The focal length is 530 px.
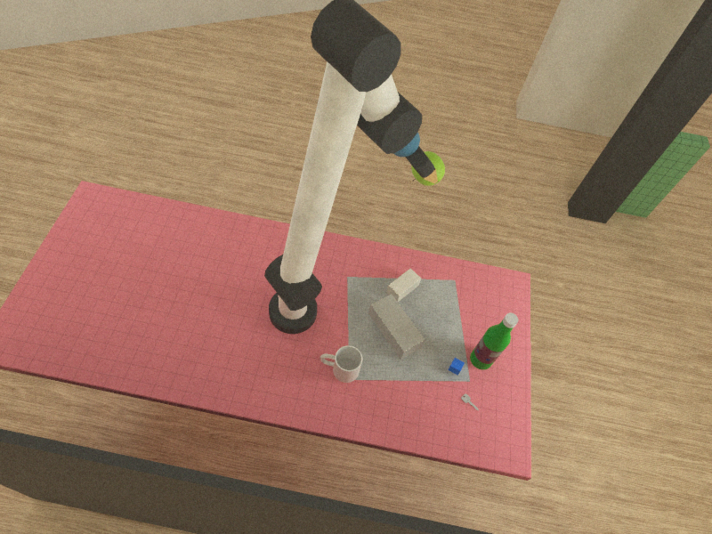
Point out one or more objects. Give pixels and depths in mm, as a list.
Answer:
- block (403, 285): 1439 mm
- bottle (493, 343): 1258 mm
- mug (346, 361): 1343 mm

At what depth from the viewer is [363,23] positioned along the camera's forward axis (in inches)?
30.33

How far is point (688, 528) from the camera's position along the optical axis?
6.088 ft

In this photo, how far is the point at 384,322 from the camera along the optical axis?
1361 millimetres

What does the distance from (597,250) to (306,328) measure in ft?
5.60

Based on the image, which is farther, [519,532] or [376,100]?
[519,532]

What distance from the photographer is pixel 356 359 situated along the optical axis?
4.346 feet

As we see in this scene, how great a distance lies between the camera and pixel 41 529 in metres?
1.65

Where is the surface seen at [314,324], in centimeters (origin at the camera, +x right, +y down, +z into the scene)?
(-10.9, 15.1, 139.7)

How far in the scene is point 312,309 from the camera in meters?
1.38

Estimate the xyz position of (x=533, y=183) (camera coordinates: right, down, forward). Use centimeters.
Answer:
(90.0, -42.2, 268.8)

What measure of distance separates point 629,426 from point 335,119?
1.80 metres

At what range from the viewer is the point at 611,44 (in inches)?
98.76

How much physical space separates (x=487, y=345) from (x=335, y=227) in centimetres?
125.7

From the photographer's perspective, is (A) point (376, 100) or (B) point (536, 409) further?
(B) point (536, 409)

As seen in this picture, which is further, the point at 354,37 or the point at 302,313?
the point at 302,313

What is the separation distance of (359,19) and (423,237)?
1.70 m

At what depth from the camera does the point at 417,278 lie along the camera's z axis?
57.35 inches
